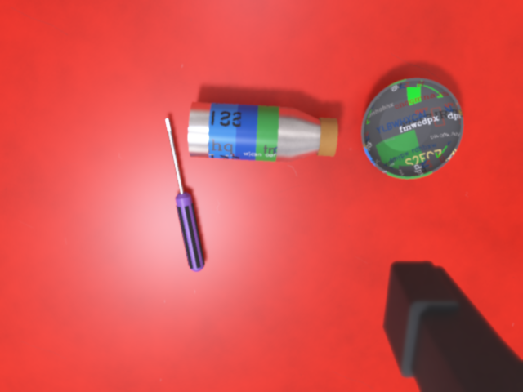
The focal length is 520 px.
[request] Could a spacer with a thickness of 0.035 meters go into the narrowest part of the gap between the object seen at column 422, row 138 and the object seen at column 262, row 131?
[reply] no
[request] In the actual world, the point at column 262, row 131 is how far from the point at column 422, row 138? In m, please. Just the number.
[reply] 0.139
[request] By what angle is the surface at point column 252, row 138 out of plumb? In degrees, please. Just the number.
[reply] 90
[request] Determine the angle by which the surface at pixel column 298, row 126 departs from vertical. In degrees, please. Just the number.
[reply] 54
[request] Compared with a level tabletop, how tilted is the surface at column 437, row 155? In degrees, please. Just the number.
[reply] 53
